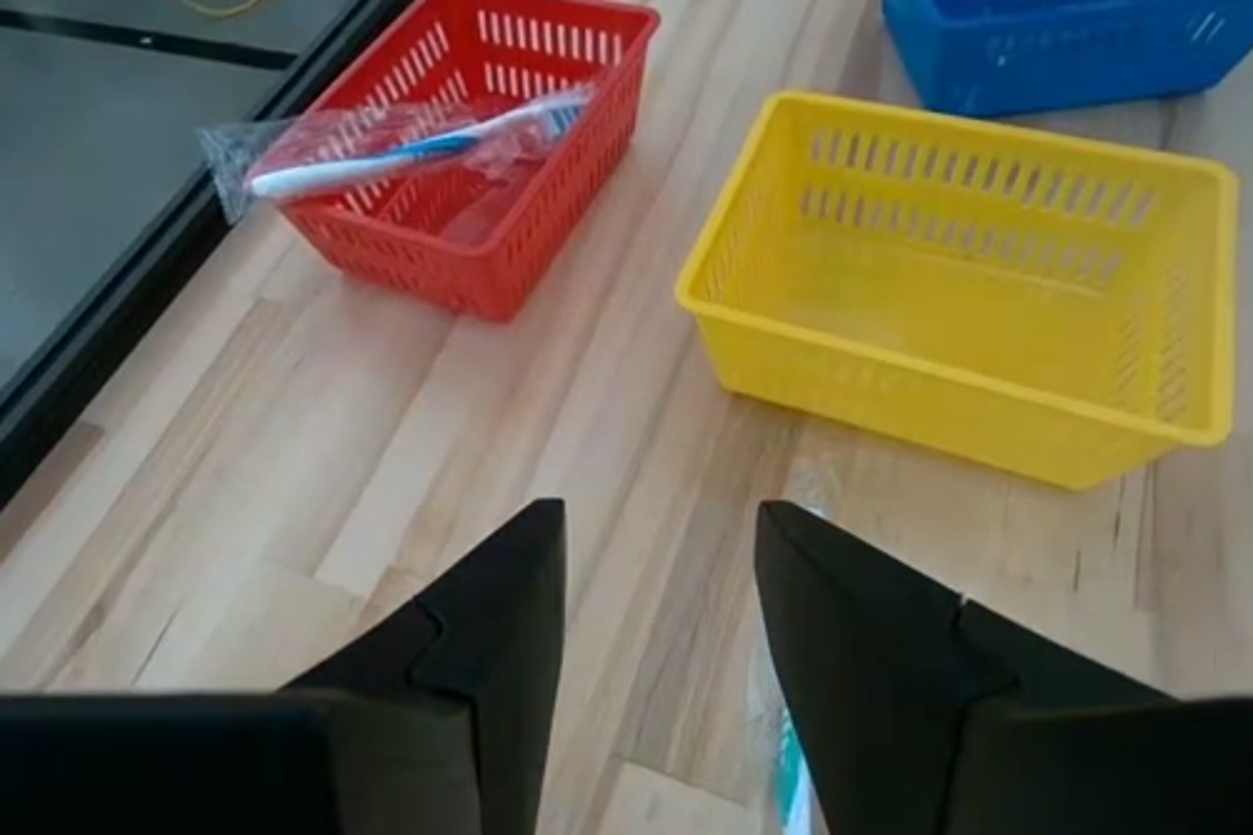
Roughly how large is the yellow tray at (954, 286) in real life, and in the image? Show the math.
Real size: about 15.3 cm
Edges: (696, 247), (1231, 339)
Size in pixels = sqrt((1231 - 696)^2 + (339 - 247)^2) = 543 px
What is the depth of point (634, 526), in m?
0.27
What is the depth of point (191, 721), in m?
0.04
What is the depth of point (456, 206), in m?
0.35
